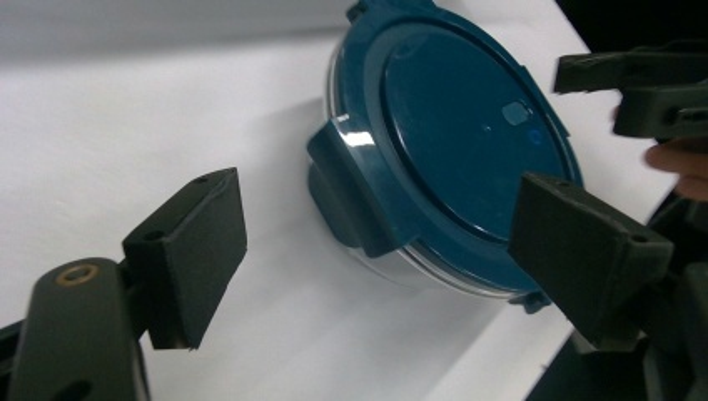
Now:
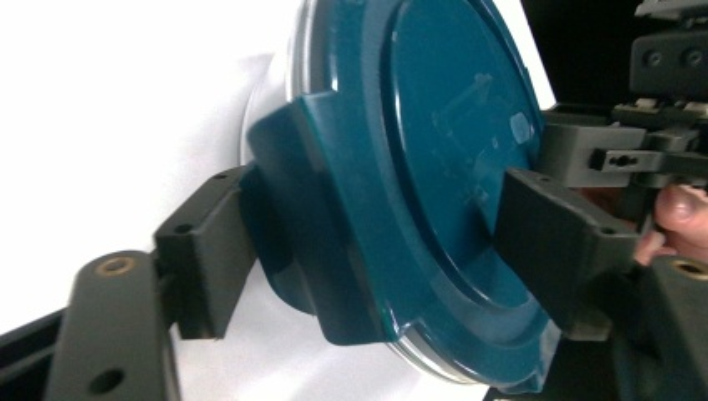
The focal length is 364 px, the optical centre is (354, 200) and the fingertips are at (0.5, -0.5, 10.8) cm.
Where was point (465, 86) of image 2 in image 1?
[452, 94]
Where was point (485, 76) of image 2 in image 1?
[473, 83]
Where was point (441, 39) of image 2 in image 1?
[432, 66]
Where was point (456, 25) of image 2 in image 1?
[446, 53]
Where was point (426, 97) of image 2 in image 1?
[416, 107]
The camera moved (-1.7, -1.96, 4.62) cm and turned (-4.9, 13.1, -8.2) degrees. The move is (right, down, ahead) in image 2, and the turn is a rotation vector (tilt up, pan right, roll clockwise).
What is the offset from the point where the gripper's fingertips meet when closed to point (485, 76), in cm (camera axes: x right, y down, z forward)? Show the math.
Same point in image 1: (473, 83)
Lens distortion: small
With the camera's turn undone = (473, 83) rotated by (4.9, -13.1, 8.2) degrees = (405, 67)
Shift in x = 405 − 485 = -80 px
Pixels from centre = 405 − 354 = 51 px
Depth = (focal length × move right − pixels from centre × move ahead) ÷ shift = (364 × (-1.7) − 51 × 4.62) ÷ (-80) = (-618.8 − 235.62) ÷ (-80) = -854.42 ÷ (-80) = 10.7 cm
Right of the camera = (x − centre x) × depth ÷ focal length = (485 − 354) × 10.7 ÷ 364 = 3.9 cm
Down from the camera = (y − centre y) × depth ÷ focal length = (76 − 200) × 10.7 ÷ 364 = -3.6 cm
Offset = (right, down, depth) − fingertips = (3.9, -3.6, 10.7) − (0.5, -0.5, 10.8) = (3.4, -3.1, -0.1) cm
Is that point where the fingertips would close? no
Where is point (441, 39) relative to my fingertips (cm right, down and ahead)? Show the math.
Same point in image 1: (432, 66)
Lens distortion: small
With the camera's turn undone = (432, 66) rotated by (4.9, -13.1, 8.2) degrees = (370, 41)
Shift in x = 370 − 441 = -71 px
Pixels from centre = 370 − 354 = 16 px
Depth = (focal length × move right − pixels from centre × move ahead) ÷ shift = (364 × (-1.7) − 16 × 4.62) ÷ (-71) = (-618.8 − 73.92) ÷ (-71) = -692.72 ÷ (-71) = 9.8 cm
Right of the camera = (x − centre x) × depth ÷ focal length = (441 − 354) × 9.8 ÷ 364 = 2.3 cm
Down from the camera = (y − centre y) × depth ÷ focal length = (39 − 200) × 9.8 ÷ 364 = -4.3 cm
Offset = (right, down, depth) − fingertips = (2.3, -4.3, 9.8) − (0.5, -0.5, 10.8) = (1.8, -3.8, -1.0) cm
Is that point where the fingertips would close? no
